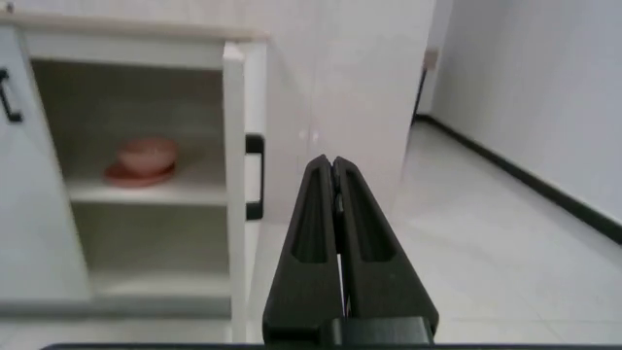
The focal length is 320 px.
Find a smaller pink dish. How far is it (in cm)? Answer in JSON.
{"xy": [120, 176], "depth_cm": 76.2}
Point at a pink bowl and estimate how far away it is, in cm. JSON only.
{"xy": [148, 155], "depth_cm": 77.1}
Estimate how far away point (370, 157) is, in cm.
134.1
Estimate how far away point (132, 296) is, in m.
0.88
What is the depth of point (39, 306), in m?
0.88
